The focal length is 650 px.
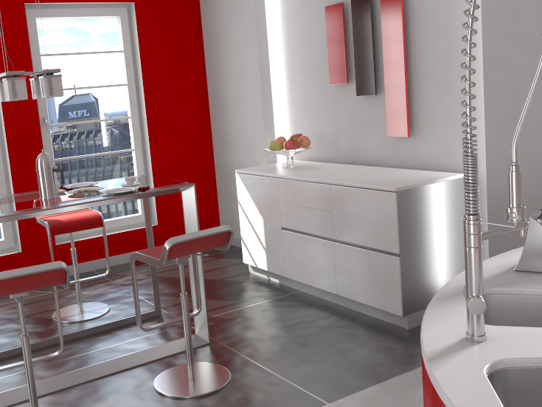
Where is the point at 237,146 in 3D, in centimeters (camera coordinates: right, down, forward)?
(-32, -54, 617)

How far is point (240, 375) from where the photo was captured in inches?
141

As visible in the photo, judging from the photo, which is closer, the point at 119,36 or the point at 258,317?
the point at 258,317

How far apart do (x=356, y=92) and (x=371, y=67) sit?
0.80ft

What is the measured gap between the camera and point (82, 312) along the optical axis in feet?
15.7

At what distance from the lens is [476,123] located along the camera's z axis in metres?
4.16

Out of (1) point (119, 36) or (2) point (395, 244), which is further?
(1) point (119, 36)

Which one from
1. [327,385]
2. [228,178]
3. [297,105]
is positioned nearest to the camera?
[327,385]

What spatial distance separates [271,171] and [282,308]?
108 cm

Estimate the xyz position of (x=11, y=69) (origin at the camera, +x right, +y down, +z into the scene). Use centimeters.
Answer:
(-219, -112, 537)

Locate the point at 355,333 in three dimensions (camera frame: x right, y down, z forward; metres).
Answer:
(0.52, 0.79, 4.05)

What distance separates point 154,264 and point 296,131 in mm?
2770

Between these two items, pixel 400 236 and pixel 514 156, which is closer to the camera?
pixel 514 156

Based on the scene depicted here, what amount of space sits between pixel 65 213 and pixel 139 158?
1621mm

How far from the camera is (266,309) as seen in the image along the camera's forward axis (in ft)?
15.1

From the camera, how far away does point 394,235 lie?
3.94 m

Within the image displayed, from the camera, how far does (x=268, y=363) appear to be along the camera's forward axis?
3.71m

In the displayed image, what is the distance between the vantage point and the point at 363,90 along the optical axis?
485 cm

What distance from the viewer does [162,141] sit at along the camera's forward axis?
6.23 metres

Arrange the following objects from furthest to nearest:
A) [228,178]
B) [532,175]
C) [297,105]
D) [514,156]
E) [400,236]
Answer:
1. [228,178]
2. [297,105]
3. [400,236]
4. [532,175]
5. [514,156]

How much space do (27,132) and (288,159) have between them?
2269 mm

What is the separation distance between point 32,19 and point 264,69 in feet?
6.77

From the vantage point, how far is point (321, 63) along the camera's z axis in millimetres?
5284
